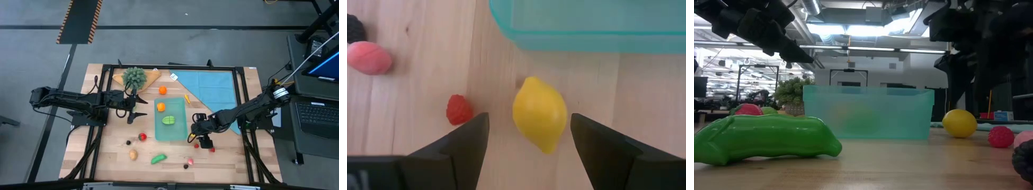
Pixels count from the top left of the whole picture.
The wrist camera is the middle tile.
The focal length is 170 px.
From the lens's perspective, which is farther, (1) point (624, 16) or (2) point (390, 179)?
(1) point (624, 16)

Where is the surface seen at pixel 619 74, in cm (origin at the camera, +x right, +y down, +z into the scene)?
(9.7, -1.8, 16.1)

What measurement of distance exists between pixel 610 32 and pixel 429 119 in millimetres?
191

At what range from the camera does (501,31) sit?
0.164m

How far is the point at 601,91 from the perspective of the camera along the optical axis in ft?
0.528

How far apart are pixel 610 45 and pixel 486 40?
0.118m

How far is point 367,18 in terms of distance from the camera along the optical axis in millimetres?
169

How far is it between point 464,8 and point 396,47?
0.254 ft

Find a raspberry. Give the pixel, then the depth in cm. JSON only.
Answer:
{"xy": [459, 109], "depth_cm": 14.9}

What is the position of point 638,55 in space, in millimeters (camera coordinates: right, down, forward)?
(115, -37, 160)

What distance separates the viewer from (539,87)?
12.9 centimetres

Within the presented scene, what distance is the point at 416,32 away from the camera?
16.8 centimetres

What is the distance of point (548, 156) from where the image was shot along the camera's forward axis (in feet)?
0.529

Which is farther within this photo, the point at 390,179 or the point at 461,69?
the point at 461,69

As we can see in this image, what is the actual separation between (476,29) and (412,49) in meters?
0.066

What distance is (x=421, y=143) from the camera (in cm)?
16.5

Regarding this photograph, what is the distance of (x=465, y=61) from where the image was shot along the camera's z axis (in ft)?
0.543

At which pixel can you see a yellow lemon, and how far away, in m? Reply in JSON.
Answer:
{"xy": [540, 113], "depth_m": 0.123}
